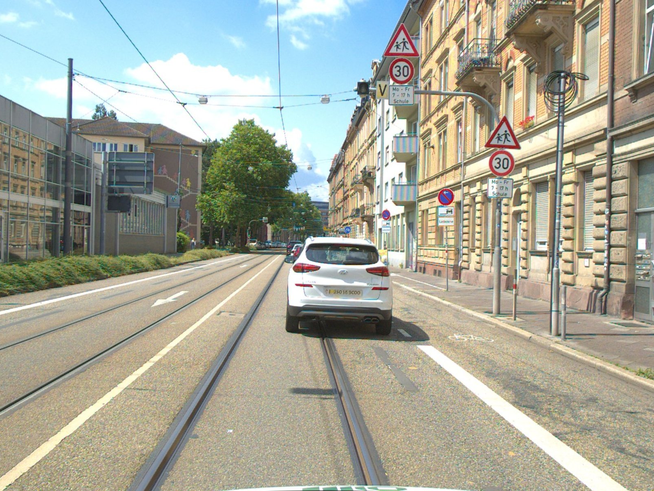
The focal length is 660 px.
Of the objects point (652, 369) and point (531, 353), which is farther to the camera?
point (531, 353)

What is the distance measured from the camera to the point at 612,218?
15120 millimetres

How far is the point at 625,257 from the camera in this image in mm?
14603

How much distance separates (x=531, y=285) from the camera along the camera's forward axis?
20.0 m

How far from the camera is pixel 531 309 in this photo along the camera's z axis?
54.1 feet

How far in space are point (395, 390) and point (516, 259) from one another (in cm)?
1636

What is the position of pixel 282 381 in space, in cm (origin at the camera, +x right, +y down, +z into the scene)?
(-50, 146, 745)

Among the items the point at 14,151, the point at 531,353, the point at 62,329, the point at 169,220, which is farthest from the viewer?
the point at 169,220

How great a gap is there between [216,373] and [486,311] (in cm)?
950

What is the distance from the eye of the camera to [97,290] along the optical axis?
20230 mm

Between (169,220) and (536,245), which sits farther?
(169,220)

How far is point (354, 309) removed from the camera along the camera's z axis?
1052 centimetres

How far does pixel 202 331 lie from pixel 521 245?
13236 millimetres

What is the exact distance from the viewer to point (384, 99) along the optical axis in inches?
608

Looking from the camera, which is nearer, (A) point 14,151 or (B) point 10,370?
(B) point 10,370

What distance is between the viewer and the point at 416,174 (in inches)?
1530

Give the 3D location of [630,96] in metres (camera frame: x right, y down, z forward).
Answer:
(6.61, -3.09, 14.43)

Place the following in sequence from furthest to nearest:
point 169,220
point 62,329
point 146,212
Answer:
1. point 169,220
2. point 146,212
3. point 62,329

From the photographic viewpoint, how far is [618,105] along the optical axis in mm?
15088

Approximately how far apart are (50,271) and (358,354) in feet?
48.5

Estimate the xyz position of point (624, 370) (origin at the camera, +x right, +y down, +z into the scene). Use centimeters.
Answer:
(391, 156, 872)

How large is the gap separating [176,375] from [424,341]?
5.02m

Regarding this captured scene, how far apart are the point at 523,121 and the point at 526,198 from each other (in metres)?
2.29
